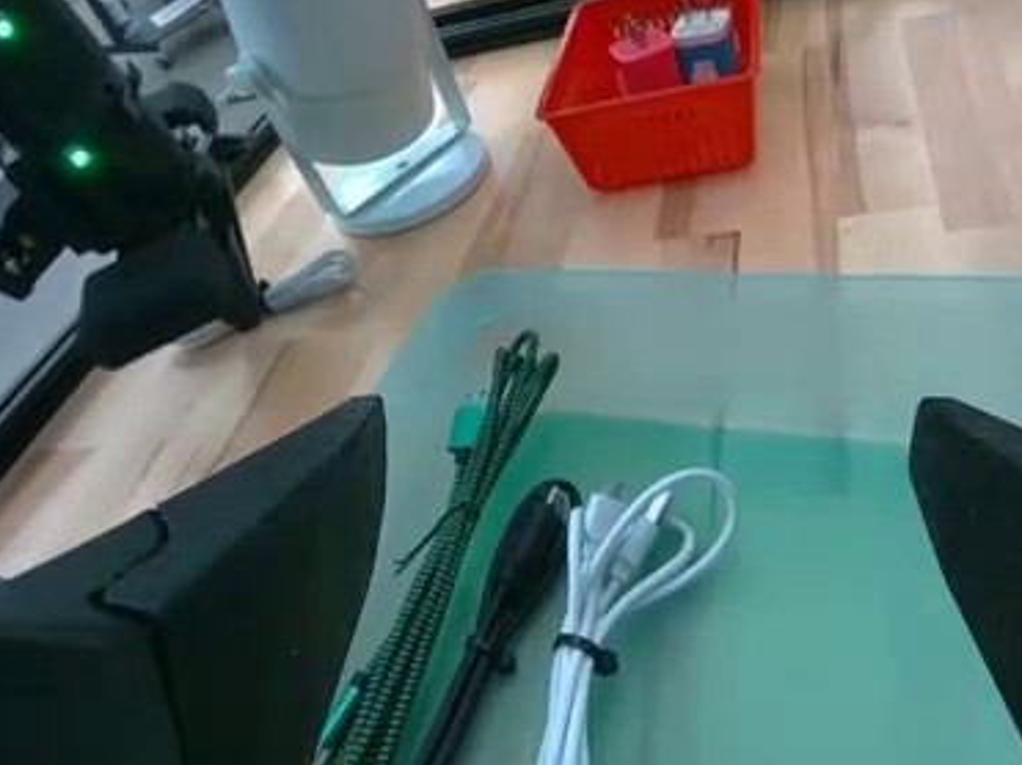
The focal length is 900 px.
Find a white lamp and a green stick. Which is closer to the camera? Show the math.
White lamp: at (331, 12), depth: about 43.0 cm
Green stick: at (469, 463), depth: about 31.1 cm
Depths: 31.1 < 43.0
Answer: green stick
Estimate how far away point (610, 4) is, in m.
0.546
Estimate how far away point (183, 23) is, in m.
3.680
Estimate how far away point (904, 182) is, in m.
0.410
